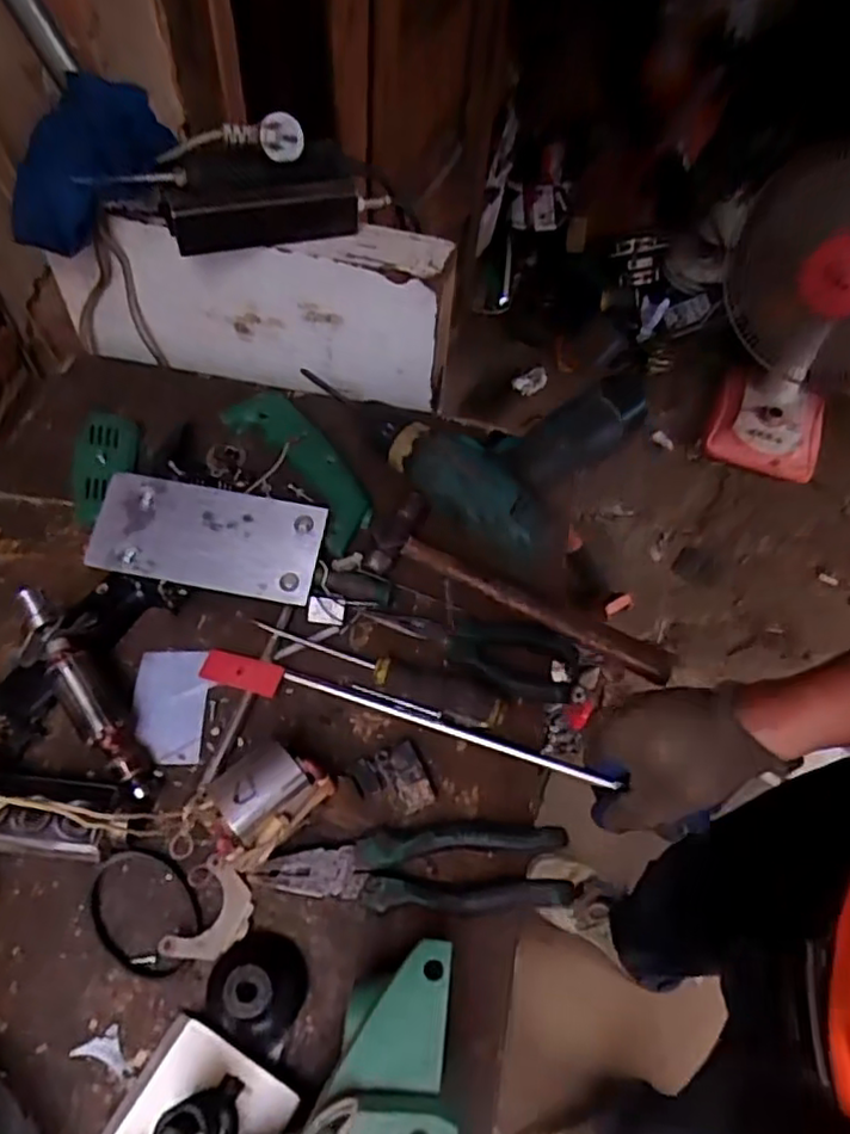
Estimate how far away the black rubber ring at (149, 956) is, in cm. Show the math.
Edge pixels: (146, 849), (147, 978)
True span parallel to the image plane ≈ 7.8 cm
Apparent span = sqrt((147 - 146)^2 + (978 - 849)^2) = 129 px
Focal length ≈ 760 px
Depth = focal length * true span / apparent span = 760 * 7.8 / 129 = 46.0 cm
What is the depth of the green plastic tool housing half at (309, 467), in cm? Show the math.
Edge pixels: (244, 399), (355, 537)
True span parallel to the image plane ≈ 14.6 cm
Apparent span = sqrt((355 - 244)^2 + (537 - 399)^2) = 177 px
Depth = focal length * true span / apparent span = 760 * 14.6 / 177 = 62.7 cm
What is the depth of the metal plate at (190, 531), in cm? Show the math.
Edge pixels: (96, 517), (318, 559)
True span parallel to the image plane ≈ 16.8 cm
Apparent span = sqrt((318 - 96)^2 + (559 - 517)^2) = 226 px
Depth = focal length * true span / apparent span = 760 * 16.8 / 226 = 56.5 cm
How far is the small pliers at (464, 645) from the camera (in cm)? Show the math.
Edge pixels: (370, 617), (581, 660)
True span parallel to the image plane ≈ 15.5 cm
Apparent span = sqrt((581 - 370)^2 + (660 - 617)^2) = 215 px
Depth = focal length * true span / apparent span = 760 * 15.5 / 215 = 54.8 cm
